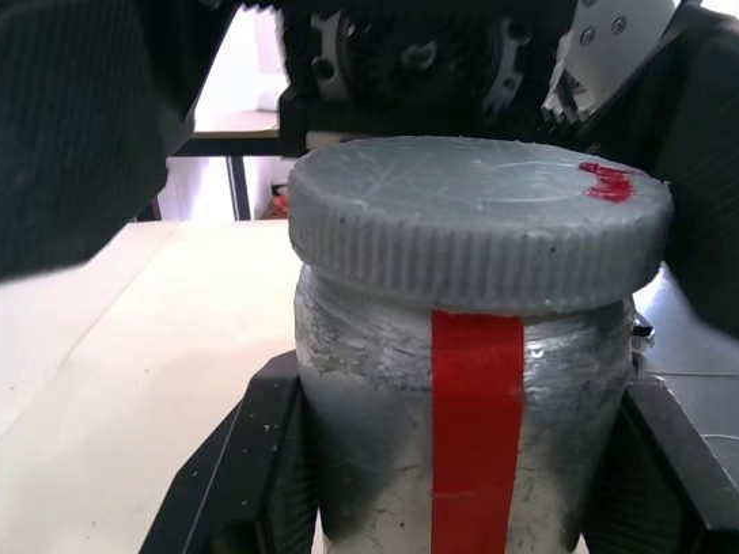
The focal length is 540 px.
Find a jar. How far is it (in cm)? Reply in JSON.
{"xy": [473, 272], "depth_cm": 5.5}
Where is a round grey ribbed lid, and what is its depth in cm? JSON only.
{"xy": [439, 223], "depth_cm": 5.4}
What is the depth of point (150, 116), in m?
0.07
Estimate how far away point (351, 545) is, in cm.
7.6
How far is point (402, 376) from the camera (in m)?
0.06
